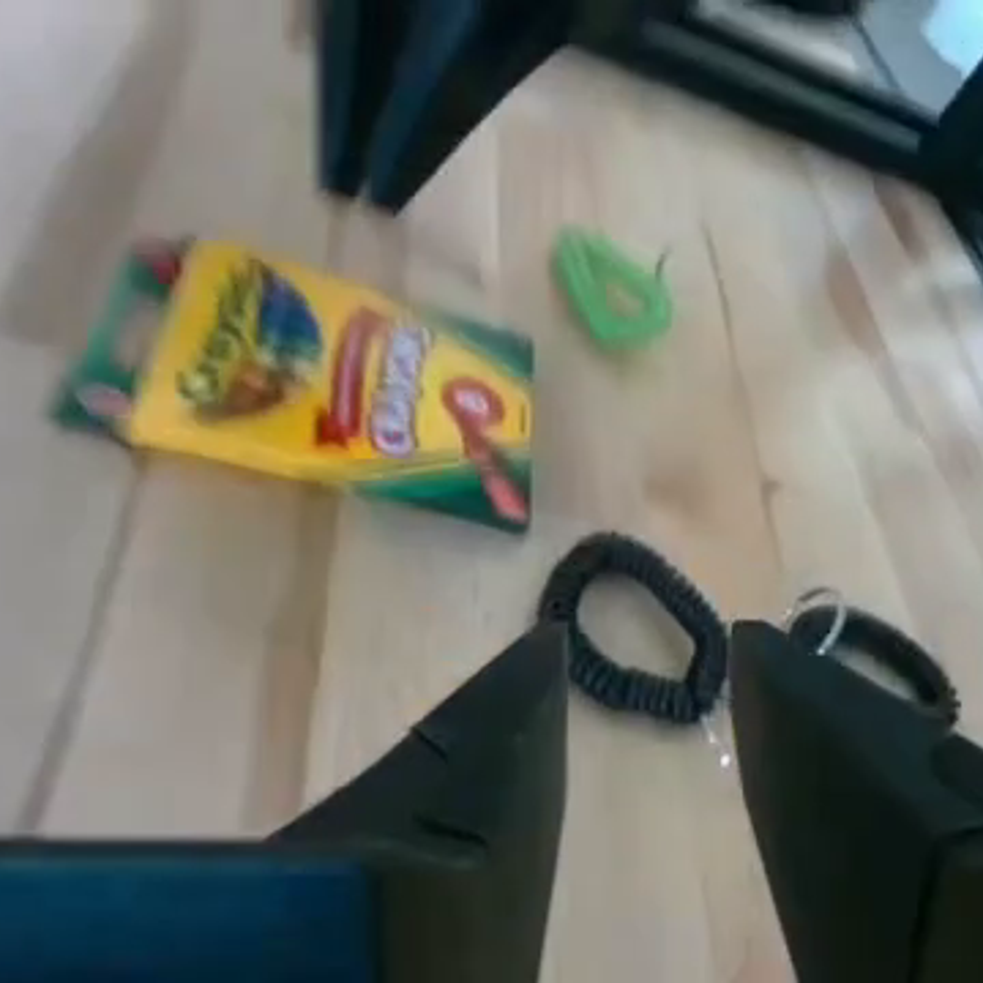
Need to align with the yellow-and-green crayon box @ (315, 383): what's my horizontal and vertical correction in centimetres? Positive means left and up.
(+7.6, +0.7)
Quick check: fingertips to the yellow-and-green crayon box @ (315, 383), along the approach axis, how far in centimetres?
12.3
